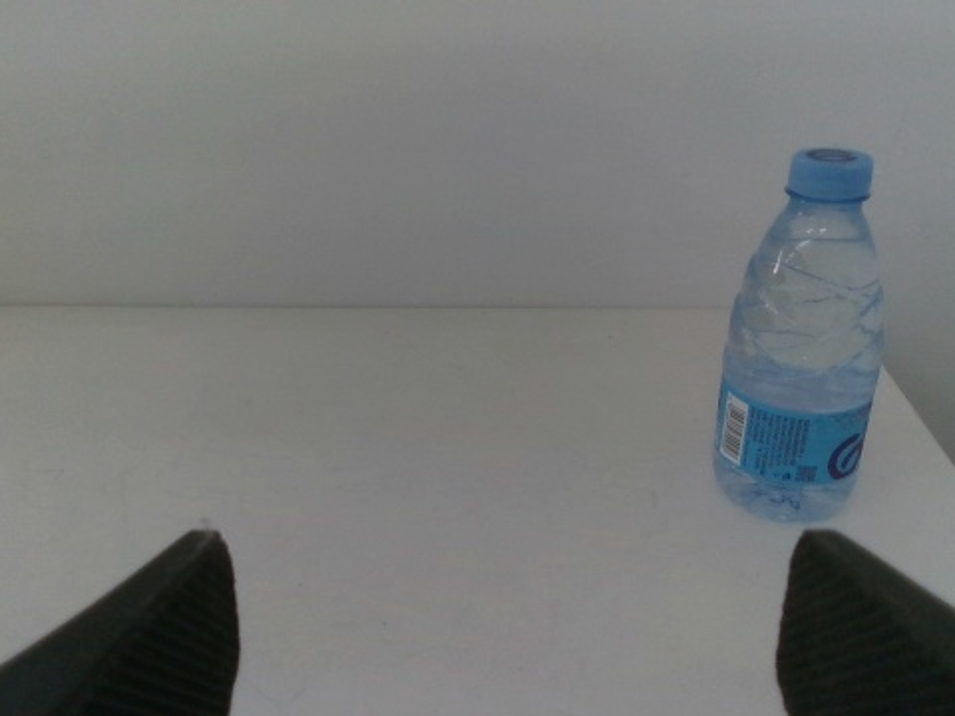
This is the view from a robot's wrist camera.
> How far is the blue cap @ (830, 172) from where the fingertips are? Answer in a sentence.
Distance from the claw tips to the blue cap @ (830, 172) is estimated at 28.9 centimeters.
